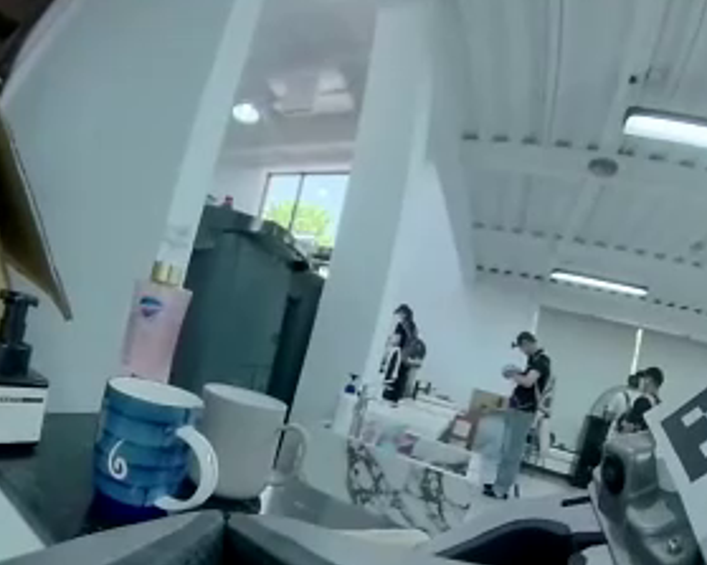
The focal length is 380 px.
### Which has more distance from the camera: the surface at (264, 475) or the blue cup @ (150, 447)?
The surface at (264, 475)

### Which has more distance from the camera: the surface at (318, 414) or the surface at (520, 178)?
The surface at (520, 178)

### Which has more distance from the camera: the surface at (368, 135) or the surface at (287, 267)?
The surface at (368, 135)

### Which has more distance from the camera: the surface at (426, 77) or the surface at (449, 87)?
The surface at (449, 87)

